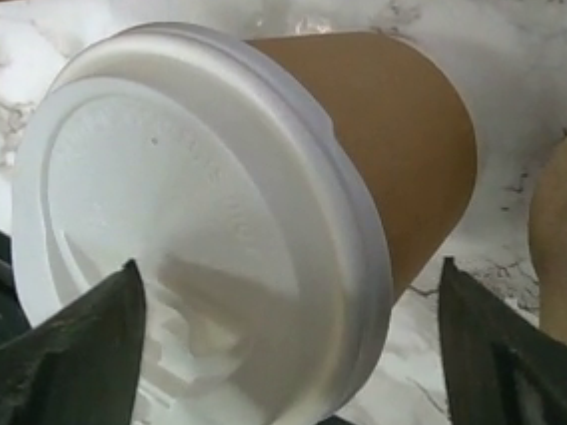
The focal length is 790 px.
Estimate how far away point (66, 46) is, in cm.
29.8
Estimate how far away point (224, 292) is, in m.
0.144
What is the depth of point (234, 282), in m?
0.142
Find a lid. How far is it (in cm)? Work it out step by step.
Location: (178, 152)
Endpoints: (59, 80), (342, 402)
Apparent size = √((342 - 59)² + (402 - 80)²) = 429 px
Actual size ≈ 8.3 cm
Depth = focal length × actual size / apparent size = 790 × 8.3 / 429 = 15.3 cm
